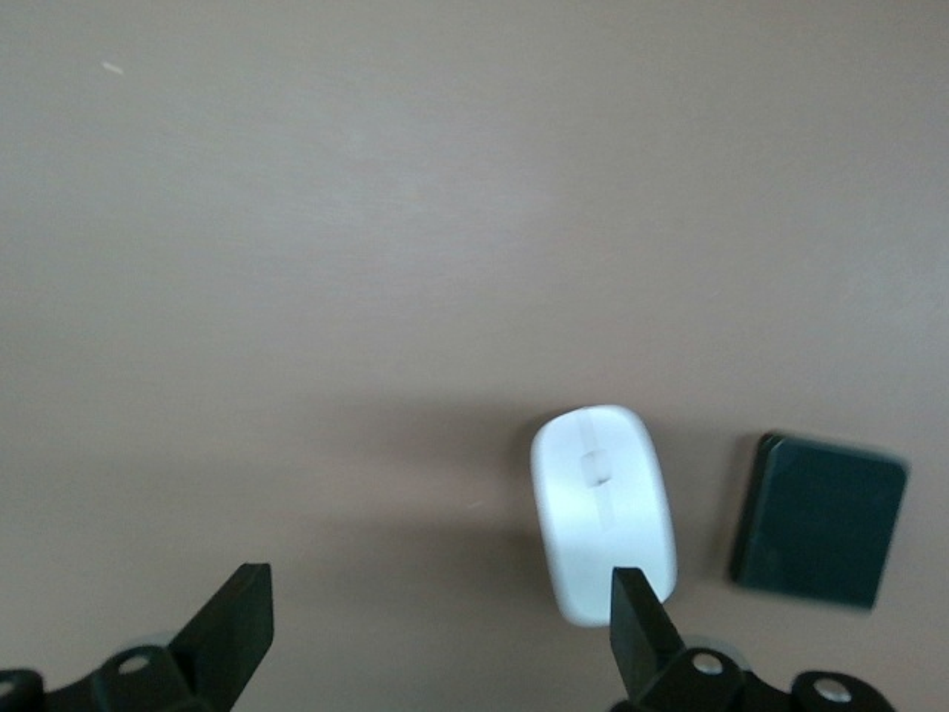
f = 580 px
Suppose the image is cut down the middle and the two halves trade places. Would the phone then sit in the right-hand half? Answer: No.
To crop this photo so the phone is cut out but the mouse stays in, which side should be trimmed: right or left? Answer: Right.
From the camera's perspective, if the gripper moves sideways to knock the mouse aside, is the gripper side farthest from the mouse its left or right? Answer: Left.
